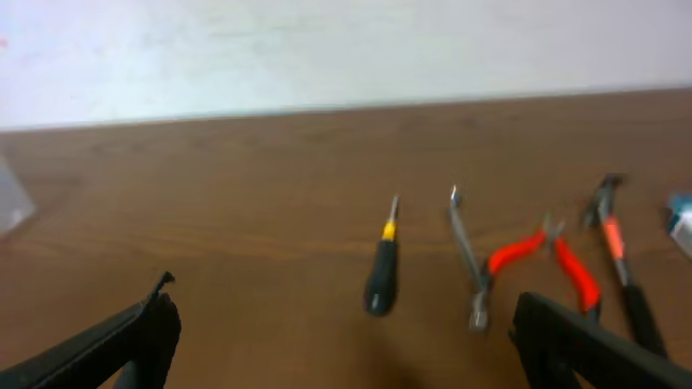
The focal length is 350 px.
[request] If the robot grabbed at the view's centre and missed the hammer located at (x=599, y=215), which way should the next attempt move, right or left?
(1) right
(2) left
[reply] 1
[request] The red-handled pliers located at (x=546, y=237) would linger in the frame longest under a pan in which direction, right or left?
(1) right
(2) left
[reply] 1
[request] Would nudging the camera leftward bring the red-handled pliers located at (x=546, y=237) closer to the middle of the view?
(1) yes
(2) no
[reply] 2
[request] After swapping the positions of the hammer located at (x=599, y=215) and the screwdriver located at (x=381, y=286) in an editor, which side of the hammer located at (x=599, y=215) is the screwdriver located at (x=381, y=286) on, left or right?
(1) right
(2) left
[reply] 1
